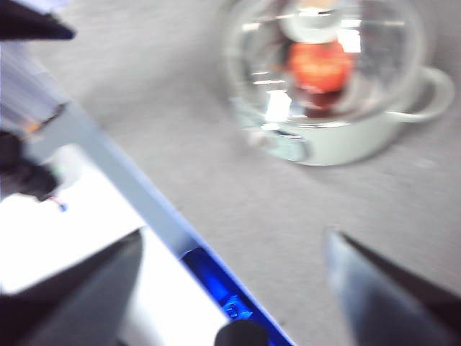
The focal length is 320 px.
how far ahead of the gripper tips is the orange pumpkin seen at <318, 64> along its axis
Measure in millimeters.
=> roughly 318mm
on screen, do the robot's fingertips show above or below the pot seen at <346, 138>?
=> below
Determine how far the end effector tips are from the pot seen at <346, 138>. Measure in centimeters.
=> roughly 28cm
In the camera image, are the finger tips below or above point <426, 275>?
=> above
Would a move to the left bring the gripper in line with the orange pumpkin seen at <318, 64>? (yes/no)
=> no
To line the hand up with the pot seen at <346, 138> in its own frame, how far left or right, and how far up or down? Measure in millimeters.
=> right by 127mm, then down by 26mm
